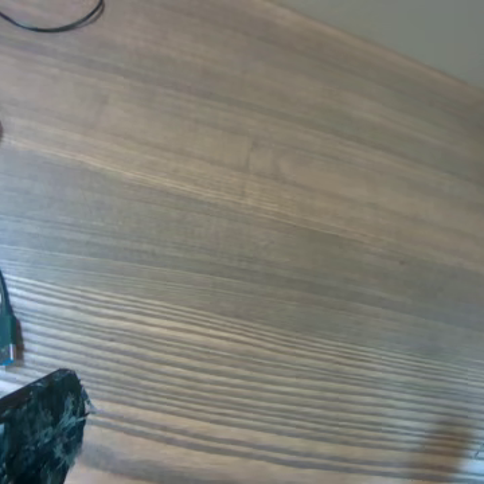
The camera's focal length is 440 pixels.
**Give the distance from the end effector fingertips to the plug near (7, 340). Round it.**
My estimate: 32 cm.

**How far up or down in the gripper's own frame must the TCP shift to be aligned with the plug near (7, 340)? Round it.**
Move 14 cm down.

